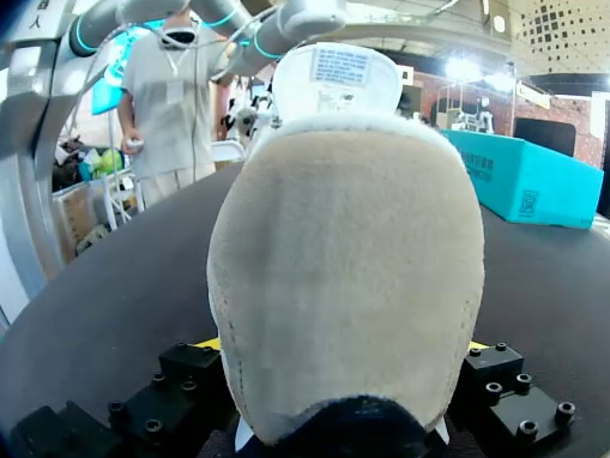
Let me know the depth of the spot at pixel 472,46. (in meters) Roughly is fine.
I'd estimate 3.94 m.
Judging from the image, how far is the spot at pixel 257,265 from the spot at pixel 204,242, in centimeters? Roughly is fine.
Just about 25 cm.
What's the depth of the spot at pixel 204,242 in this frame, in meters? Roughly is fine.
The camera is 0.28 m from the spot at pixel 204,242.
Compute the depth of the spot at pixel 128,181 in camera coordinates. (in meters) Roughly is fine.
Somewhere near 1.71 m.
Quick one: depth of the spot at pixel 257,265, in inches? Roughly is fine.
Roughly 2 in from the viewpoint.
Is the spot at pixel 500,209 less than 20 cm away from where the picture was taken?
no
